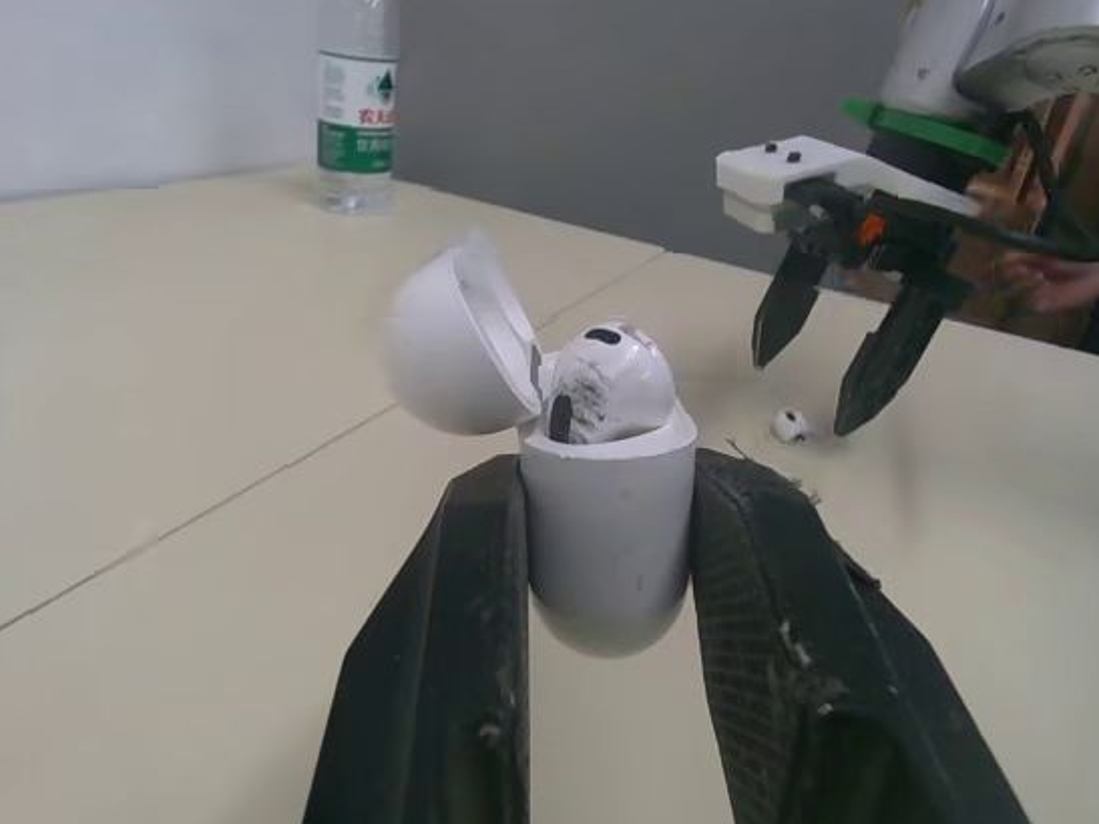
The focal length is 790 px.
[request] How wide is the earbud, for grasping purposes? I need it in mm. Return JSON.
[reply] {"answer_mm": 13}
